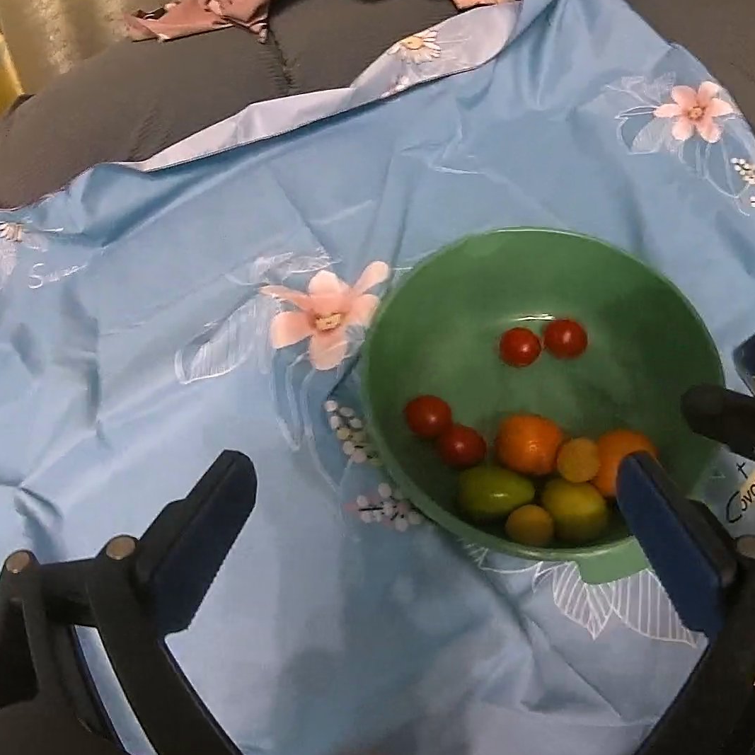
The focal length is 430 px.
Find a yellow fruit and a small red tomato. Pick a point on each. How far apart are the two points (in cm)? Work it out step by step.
Yellow fruit: at (528, 525), depth ≈ 21.2 cm
Small red tomato: at (426, 413), depth ≈ 26.0 cm
Offset in the image plane ≈ 7.8 cm
Depth offset = 26.0 - 21.2 = 4.8 cm
Distance = √(offset in the image plane² + depth offset²) = √(7.8² + 4.8²) = 9.2 cm
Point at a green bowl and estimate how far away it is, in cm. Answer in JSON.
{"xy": [438, 327], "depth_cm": 29.0}
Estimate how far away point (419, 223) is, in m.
0.396
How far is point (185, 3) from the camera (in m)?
0.404
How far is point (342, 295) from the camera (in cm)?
33.3
